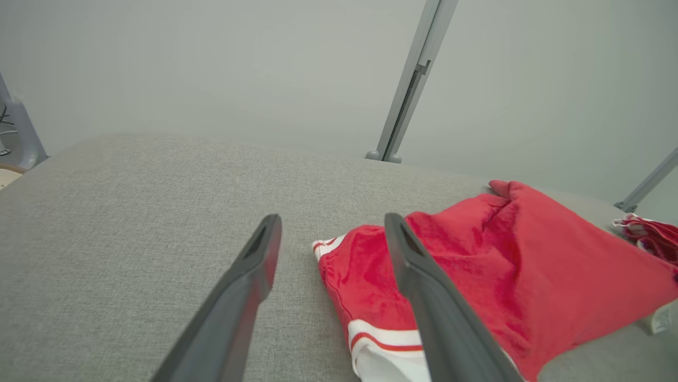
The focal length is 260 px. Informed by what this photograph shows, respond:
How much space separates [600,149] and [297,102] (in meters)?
0.989

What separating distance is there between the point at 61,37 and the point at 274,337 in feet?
2.739

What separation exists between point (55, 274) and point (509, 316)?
1.167 feet

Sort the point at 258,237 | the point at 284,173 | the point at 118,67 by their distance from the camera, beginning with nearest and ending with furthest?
1. the point at 258,237
2. the point at 284,173
3. the point at 118,67

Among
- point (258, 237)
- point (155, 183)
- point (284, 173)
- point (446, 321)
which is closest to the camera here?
point (446, 321)

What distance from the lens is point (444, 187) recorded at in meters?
0.415

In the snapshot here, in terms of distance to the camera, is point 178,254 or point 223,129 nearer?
point 178,254

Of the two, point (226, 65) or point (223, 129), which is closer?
point (226, 65)

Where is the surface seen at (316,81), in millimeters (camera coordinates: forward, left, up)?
(653, 59, 308)

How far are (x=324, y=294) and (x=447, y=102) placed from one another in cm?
68.2

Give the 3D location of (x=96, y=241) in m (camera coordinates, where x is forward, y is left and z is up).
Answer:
(0.212, 0.206, -0.032)

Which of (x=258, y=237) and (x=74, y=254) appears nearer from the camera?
(x=258, y=237)

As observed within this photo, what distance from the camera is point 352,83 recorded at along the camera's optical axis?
0.663 metres

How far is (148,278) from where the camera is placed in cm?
19.4

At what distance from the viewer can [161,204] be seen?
10.17 inches

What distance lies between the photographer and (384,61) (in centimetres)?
63.7

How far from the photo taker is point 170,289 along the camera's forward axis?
191 mm

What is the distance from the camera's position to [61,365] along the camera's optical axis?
0.143 m

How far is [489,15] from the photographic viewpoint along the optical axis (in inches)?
23.11

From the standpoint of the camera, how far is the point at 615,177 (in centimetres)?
89.9

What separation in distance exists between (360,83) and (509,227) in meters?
0.528

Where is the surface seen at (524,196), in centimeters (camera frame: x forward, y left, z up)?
(31.7, -22.9, 0.8)

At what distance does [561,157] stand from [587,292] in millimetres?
811
